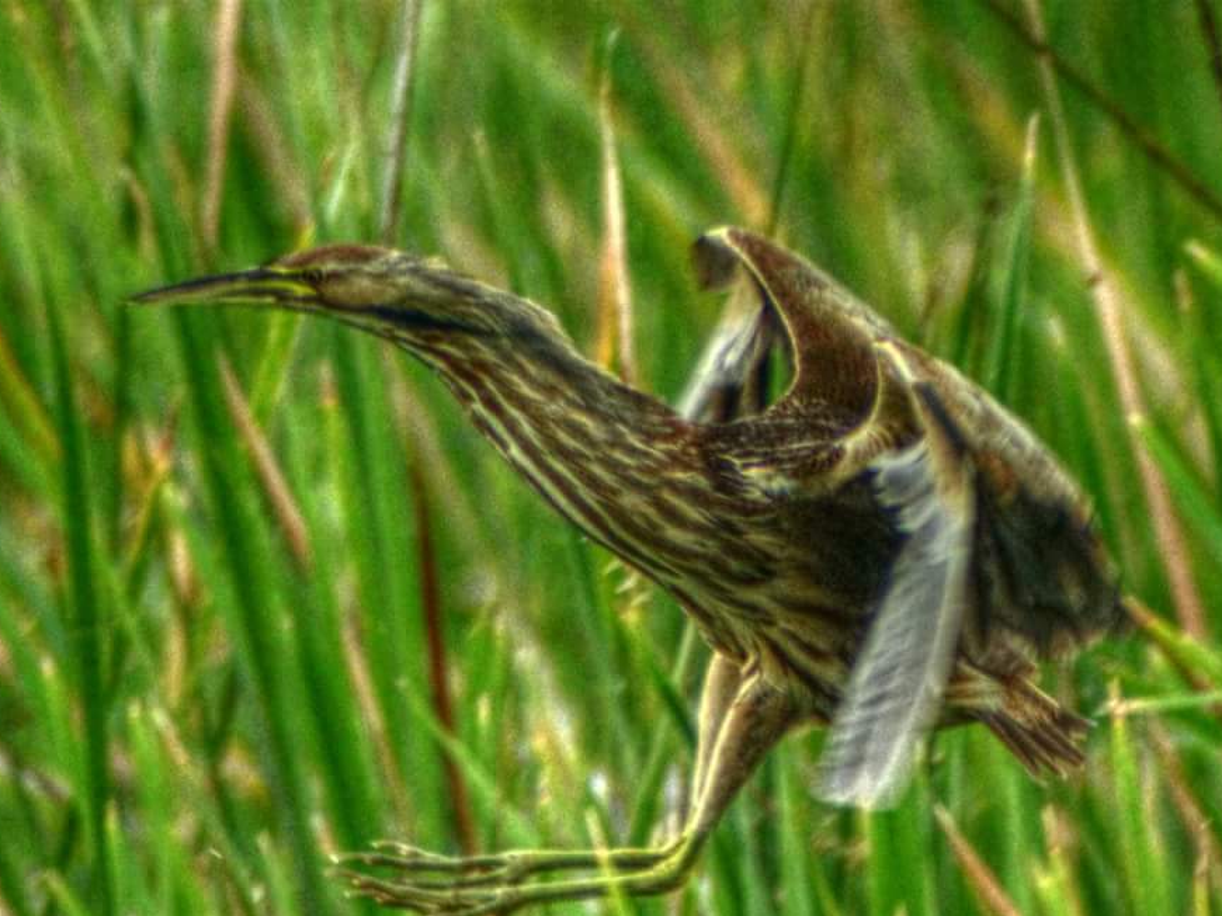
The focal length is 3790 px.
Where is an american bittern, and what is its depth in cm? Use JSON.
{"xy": [753, 533], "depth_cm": 222.2}
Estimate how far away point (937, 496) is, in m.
2.099
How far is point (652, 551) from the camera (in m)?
2.225
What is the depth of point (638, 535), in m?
2.219
